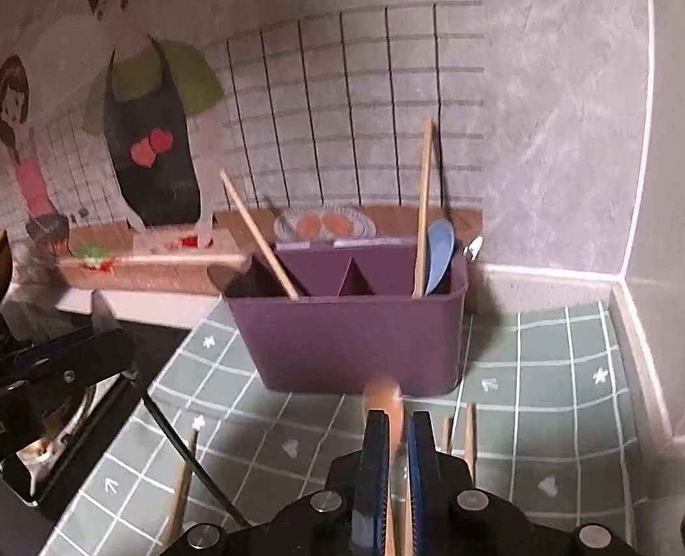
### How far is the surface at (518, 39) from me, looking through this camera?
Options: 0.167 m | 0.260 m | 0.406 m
0.260 m

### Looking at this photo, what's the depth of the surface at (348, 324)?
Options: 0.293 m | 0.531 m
0.293 m

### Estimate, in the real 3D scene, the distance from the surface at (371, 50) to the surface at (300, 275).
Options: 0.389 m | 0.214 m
0.214 m

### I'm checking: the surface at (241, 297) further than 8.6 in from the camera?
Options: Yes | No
Yes

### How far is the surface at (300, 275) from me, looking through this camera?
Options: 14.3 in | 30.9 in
14.3 in

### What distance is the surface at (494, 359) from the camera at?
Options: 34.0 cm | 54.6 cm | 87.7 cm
34.0 cm

